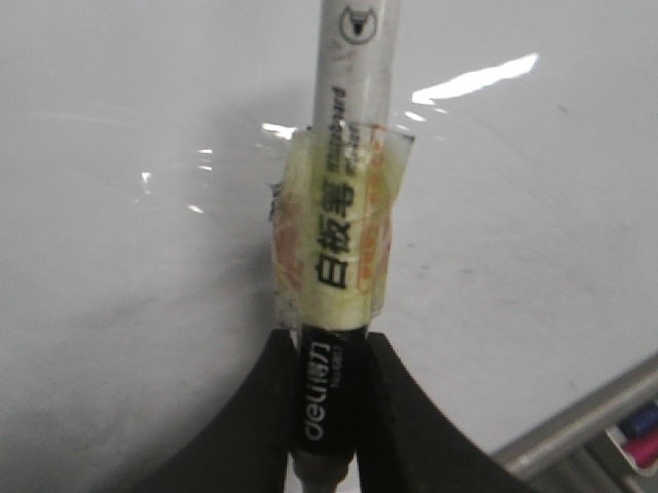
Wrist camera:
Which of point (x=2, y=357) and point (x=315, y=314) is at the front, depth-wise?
point (x=315, y=314)
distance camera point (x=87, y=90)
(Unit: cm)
12.0 cm
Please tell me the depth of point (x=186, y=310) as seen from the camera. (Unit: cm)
13.7 cm
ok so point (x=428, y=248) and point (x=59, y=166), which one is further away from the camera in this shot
point (x=428, y=248)
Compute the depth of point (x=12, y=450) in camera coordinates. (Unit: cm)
12.5 cm
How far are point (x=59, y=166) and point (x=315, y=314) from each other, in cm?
7.2 cm
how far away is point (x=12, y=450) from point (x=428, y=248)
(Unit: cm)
12.5 cm
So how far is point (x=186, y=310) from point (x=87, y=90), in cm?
6.0 cm
